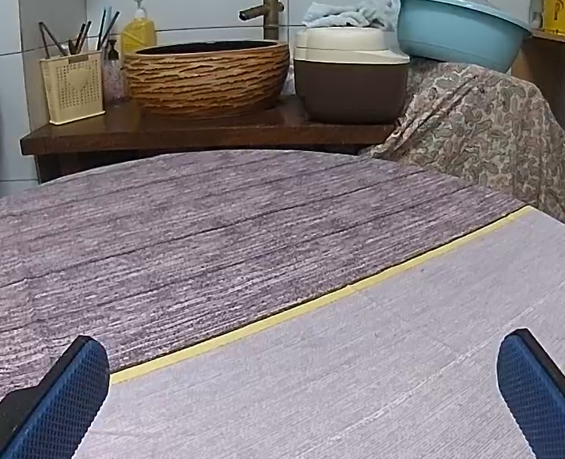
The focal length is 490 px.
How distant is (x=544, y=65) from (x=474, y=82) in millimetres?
587

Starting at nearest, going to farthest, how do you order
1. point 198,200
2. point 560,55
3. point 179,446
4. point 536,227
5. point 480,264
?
point 179,446, point 480,264, point 536,227, point 198,200, point 560,55

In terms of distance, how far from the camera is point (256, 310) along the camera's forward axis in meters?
0.379

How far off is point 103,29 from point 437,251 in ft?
3.805

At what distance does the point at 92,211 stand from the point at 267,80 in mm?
563

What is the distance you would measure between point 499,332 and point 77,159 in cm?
92.8

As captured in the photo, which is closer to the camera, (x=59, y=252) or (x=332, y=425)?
(x=332, y=425)

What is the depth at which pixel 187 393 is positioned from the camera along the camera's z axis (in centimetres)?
29.5

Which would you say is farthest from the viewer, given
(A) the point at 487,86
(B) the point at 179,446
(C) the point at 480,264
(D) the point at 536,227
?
(A) the point at 487,86

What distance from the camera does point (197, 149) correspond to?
944mm

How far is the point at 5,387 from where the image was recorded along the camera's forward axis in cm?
28.4

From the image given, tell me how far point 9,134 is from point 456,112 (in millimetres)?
972

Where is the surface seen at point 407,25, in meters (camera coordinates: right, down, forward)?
(0.279, -0.454, 0.997)

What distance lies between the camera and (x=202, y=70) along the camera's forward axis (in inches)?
35.78

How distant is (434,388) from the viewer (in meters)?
0.294

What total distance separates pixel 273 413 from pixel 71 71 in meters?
0.969

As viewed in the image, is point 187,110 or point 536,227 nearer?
point 536,227

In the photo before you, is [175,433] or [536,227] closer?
[175,433]

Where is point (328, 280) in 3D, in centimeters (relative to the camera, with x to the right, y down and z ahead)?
(3.9, 4.4, 41.6)

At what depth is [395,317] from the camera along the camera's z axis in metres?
0.367

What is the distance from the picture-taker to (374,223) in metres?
0.516

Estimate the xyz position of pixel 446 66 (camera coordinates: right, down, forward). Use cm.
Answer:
(34.5, -34.2, 94.4)

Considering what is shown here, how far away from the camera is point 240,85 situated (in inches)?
37.26
